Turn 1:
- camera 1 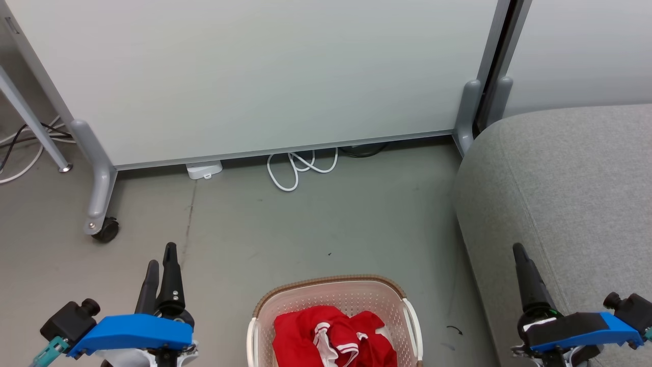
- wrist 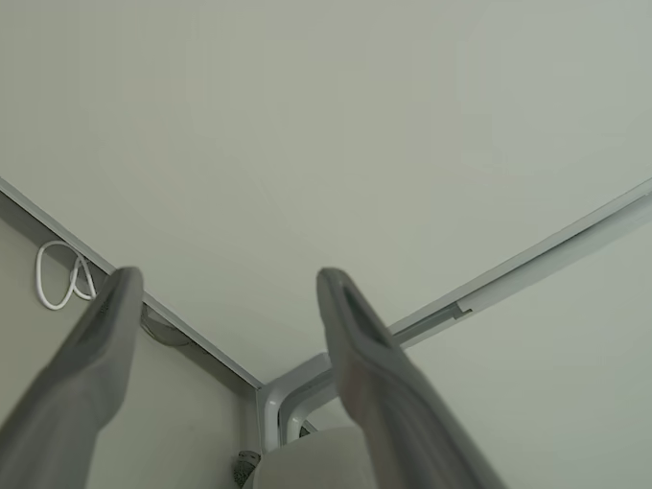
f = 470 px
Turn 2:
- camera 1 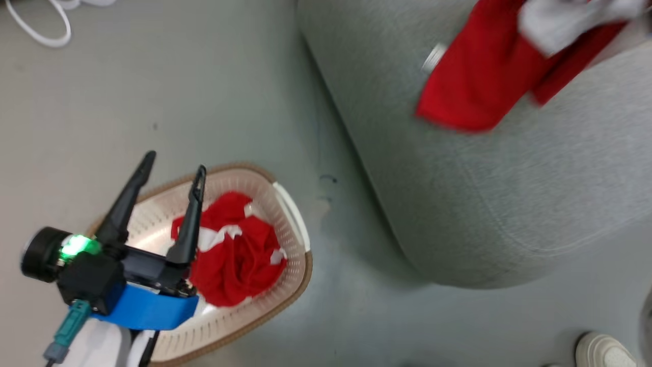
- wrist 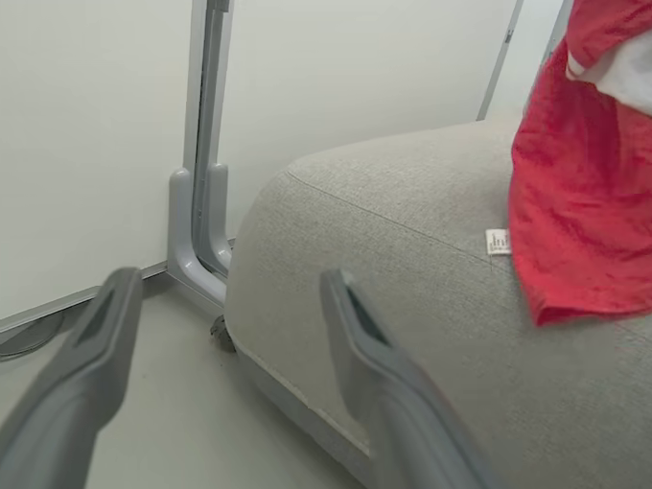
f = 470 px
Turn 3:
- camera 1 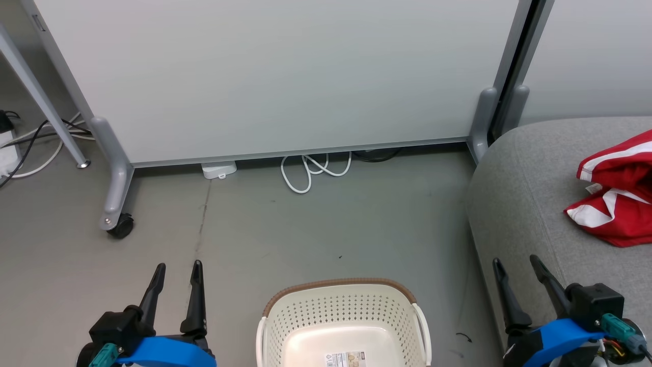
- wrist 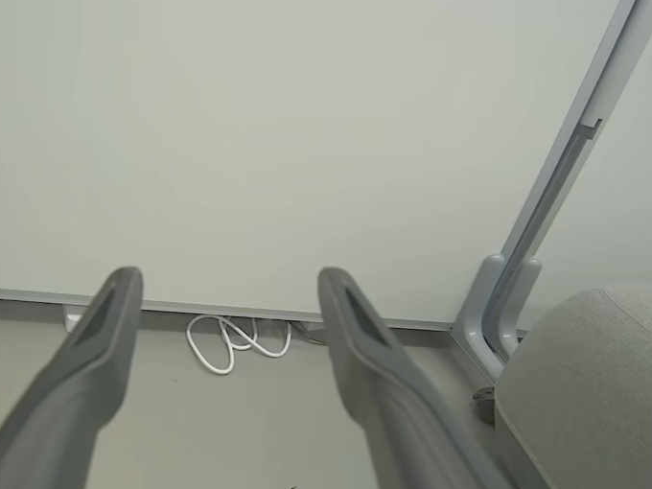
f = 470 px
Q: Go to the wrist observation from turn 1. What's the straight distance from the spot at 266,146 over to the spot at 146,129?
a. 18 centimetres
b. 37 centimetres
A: a
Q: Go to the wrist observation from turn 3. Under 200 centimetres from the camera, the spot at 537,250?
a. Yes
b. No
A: a
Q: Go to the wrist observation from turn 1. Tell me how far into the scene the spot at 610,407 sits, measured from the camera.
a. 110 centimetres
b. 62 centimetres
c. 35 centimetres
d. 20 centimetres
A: a
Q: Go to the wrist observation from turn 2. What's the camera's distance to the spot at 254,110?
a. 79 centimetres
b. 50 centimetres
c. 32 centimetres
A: a
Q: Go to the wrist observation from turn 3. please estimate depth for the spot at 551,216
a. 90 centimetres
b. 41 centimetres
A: a
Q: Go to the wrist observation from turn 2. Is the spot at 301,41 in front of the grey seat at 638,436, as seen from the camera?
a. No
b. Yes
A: a
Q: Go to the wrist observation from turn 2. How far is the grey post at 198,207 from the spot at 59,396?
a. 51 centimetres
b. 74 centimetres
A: b
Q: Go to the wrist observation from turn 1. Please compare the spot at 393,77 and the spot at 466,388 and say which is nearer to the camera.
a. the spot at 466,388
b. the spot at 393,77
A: b
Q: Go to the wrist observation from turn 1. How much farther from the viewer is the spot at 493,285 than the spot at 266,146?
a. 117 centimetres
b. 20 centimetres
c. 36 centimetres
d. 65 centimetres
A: b
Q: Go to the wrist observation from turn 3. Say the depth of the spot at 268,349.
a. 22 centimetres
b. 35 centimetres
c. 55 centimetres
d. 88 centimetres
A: d
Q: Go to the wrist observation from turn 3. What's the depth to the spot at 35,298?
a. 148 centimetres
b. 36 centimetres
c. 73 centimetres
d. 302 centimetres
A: c
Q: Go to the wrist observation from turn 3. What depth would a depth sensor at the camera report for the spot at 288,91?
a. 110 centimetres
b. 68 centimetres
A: b
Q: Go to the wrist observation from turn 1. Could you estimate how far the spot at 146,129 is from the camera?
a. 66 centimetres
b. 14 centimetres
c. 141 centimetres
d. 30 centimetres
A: a
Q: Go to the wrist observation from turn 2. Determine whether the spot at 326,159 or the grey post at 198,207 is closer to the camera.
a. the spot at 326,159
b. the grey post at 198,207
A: a
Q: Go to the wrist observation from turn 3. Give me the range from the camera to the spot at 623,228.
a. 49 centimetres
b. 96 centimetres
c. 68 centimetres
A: b
